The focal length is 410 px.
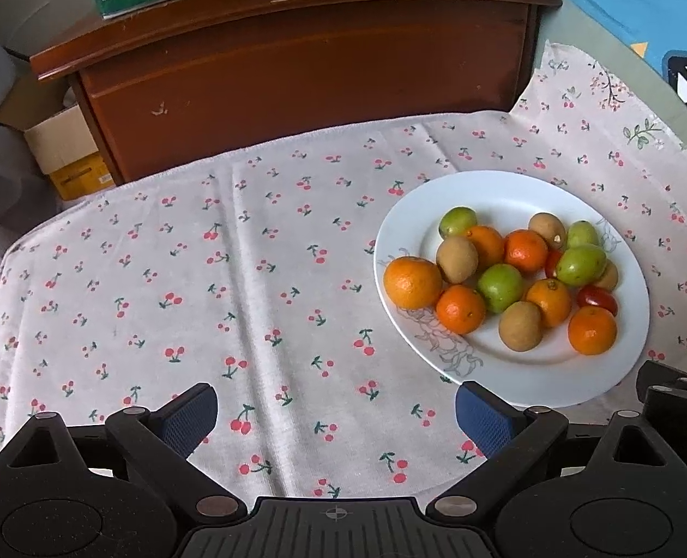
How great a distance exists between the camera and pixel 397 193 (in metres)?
0.330

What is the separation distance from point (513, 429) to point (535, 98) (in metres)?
0.395

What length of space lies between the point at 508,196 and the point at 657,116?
0.155 meters

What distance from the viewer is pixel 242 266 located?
28.9cm

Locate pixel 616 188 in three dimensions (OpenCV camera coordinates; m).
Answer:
(0.252, -0.085, 0.309)

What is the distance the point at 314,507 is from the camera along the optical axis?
0.195 feet

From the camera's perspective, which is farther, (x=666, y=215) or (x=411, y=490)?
(x=666, y=215)

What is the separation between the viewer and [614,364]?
0.685ft

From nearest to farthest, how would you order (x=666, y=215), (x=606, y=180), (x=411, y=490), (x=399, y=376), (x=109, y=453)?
1. (x=109, y=453)
2. (x=411, y=490)
3. (x=399, y=376)
4. (x=666, y=215)
5. (x=606, y=180)

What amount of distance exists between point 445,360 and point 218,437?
136mm

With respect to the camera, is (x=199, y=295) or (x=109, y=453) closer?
(x=109, y=453)

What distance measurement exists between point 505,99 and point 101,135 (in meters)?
0.423

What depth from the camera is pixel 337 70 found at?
337 millimetres

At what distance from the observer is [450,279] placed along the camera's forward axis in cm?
23.4

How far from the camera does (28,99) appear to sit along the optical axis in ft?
1.389

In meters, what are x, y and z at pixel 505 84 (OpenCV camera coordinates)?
(0.178, -0.214, 0.386)

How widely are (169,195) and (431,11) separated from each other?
294 mm

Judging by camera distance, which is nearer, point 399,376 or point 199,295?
point 399,376

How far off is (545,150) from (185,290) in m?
0.360

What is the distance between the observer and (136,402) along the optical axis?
22.5 cm

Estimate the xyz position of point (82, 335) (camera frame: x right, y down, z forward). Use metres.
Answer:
(-0.195, 0.041, 0.257)

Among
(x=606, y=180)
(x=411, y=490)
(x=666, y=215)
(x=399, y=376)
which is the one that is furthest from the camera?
(x=606, y=180)

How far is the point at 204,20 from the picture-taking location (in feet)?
0.836
